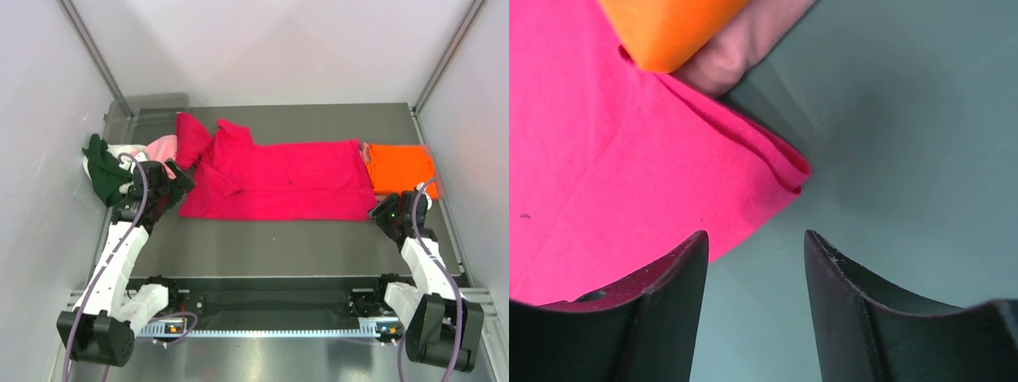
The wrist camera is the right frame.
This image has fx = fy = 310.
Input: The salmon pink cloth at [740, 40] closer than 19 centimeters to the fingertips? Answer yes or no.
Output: yes
